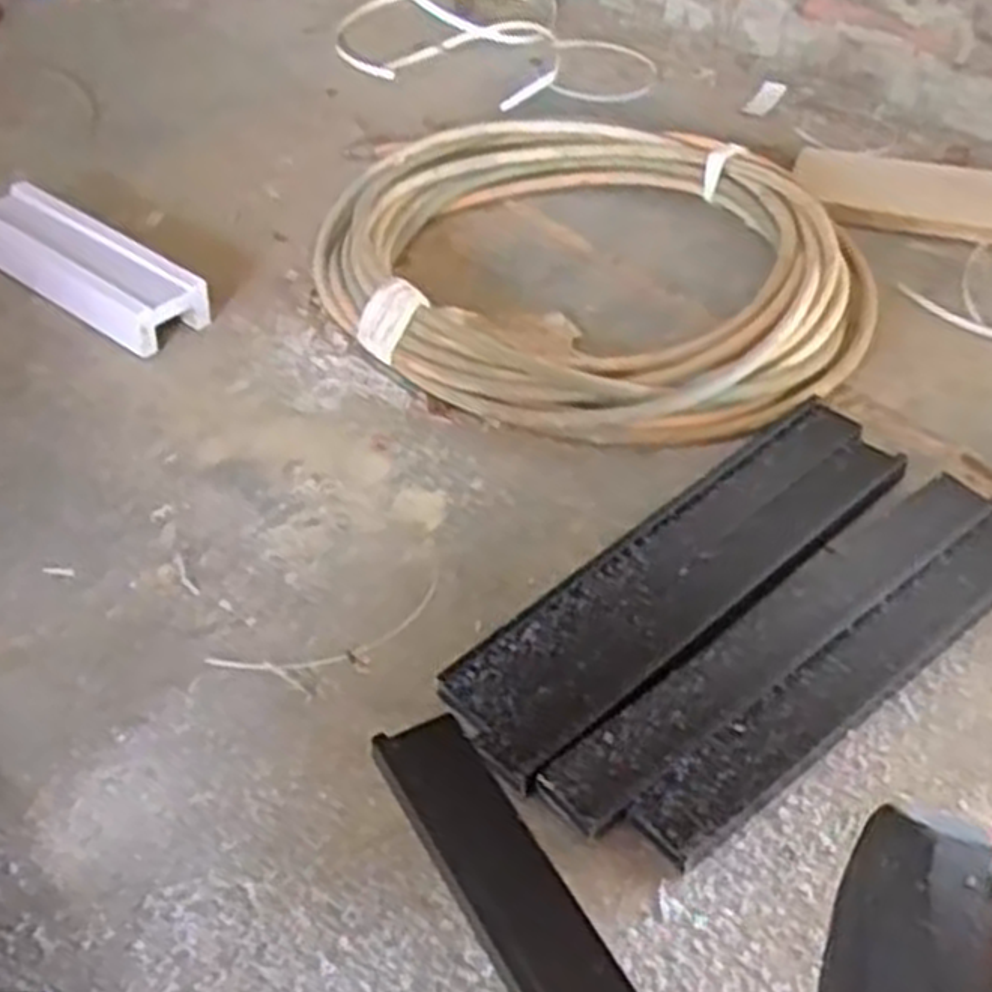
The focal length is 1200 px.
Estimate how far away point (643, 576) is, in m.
0.79
